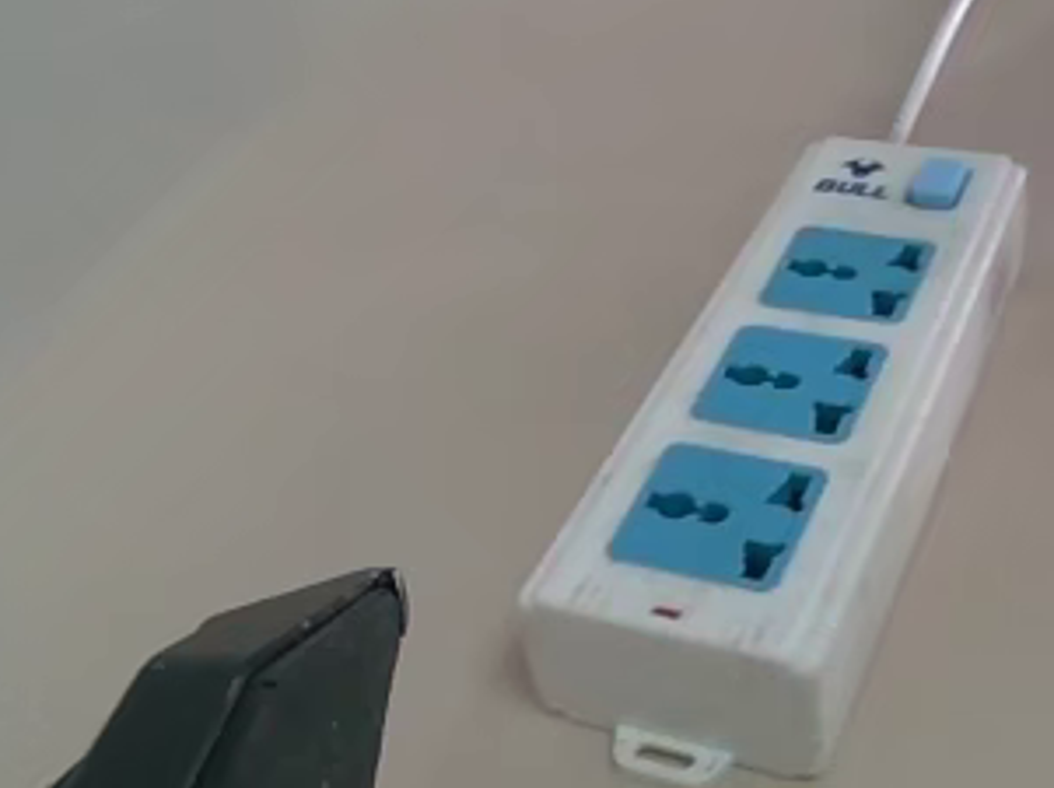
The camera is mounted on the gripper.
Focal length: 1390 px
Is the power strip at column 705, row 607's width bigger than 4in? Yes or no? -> No
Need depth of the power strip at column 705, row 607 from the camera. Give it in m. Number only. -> 0.24
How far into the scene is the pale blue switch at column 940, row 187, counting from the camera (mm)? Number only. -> 317
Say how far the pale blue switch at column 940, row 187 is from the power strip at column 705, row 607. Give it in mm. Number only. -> 132
